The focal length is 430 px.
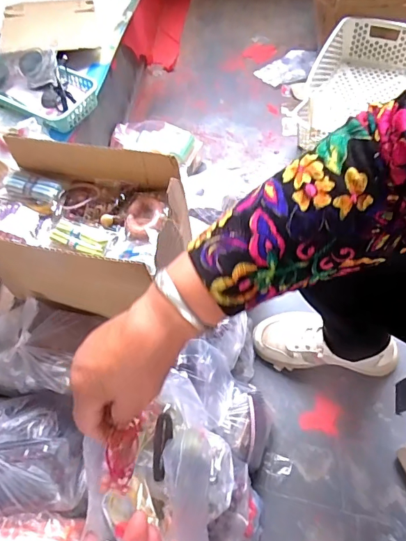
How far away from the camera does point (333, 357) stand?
2.299 feet

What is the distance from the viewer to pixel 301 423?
2.349ft

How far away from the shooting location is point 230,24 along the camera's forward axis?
4.195 ft

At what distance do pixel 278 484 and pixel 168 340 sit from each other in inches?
18.93

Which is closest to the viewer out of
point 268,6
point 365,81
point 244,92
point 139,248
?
point 139,248

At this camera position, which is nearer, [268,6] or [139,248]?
[139,248]

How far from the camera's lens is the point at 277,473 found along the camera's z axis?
684mm

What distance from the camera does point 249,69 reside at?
1.190 metres

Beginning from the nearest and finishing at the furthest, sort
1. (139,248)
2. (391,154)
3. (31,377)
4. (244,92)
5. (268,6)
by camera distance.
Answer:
(391,154), (139,248), (31,377), (244,92), (268,6)

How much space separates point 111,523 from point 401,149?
445 mm

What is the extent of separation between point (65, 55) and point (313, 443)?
865 millimetres

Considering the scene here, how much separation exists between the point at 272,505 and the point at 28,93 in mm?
862

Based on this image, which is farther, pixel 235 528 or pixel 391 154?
pixel 235 528

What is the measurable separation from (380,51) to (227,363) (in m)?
0.820

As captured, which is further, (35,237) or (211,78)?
(211,78)

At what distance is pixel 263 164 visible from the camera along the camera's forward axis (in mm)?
968

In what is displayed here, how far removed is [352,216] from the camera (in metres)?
0.295

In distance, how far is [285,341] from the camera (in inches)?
28.65

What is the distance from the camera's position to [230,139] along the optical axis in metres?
1.054

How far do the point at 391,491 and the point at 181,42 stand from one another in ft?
3.988

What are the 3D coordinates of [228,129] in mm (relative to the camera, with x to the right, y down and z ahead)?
(68, -370, 1082)

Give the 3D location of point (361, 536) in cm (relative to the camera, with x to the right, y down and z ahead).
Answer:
(22.9, 38.1, 63.8)

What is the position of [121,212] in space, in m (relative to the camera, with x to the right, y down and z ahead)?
(-0.100, -0.074, 0.528)
